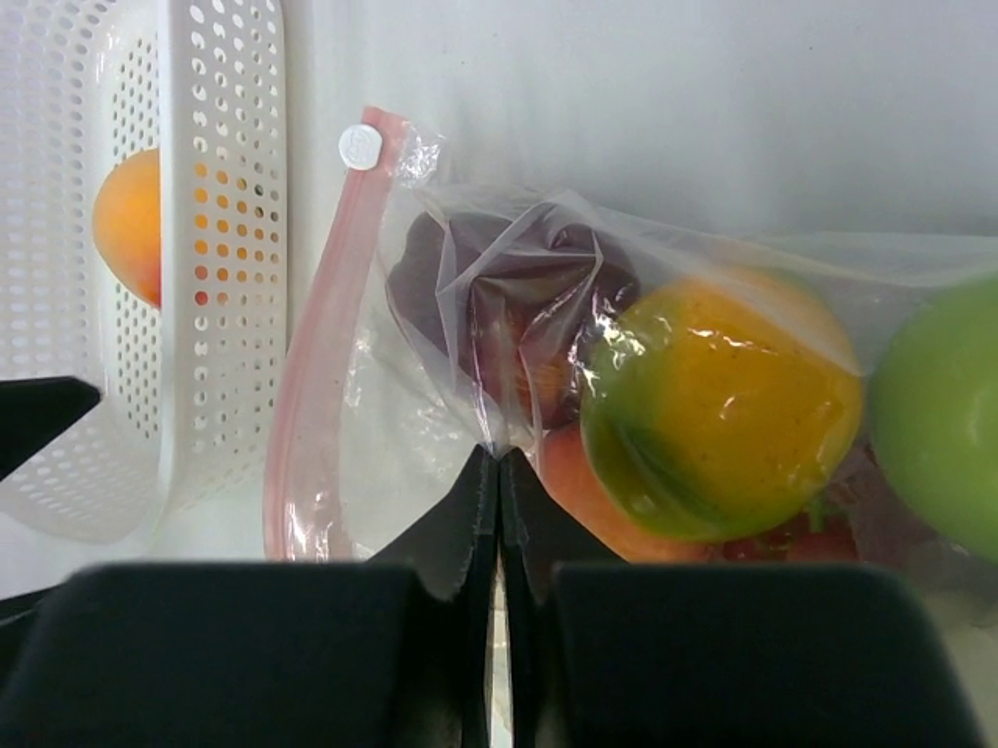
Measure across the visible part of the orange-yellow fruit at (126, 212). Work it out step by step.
Physical size ≈ 5.9 cm
Opposite edges: (126, 161), (126, 285)
Apparent size = 285 - 161 = 124 px
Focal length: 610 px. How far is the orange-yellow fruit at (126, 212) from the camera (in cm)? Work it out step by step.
Depth = focal length * physical size / apparent size = 610 * 5.9 / 124 = 29.0 cm
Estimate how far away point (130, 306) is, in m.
0.419
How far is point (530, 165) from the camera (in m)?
0.266
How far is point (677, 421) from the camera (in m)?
0.148
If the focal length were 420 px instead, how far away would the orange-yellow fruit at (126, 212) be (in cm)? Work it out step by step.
Depth = focal length * physical size / apparent size = 420 * 5.9 / 124 = 20.0 cm
